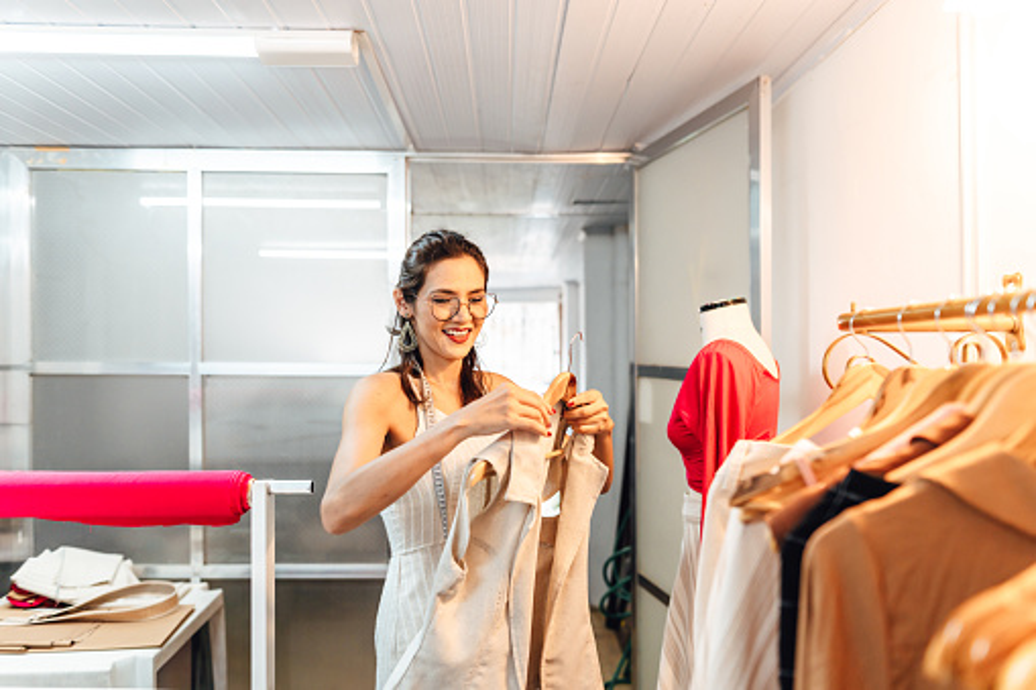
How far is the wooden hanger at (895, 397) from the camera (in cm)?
80.0
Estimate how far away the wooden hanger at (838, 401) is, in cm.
98.8
